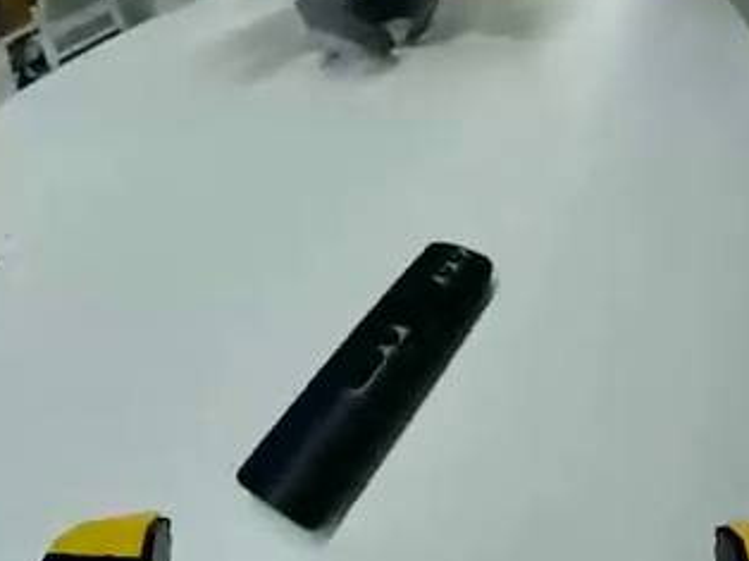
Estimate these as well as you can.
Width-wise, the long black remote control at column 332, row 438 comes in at 3.9cm.
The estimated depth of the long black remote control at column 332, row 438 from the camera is 18.1cm.
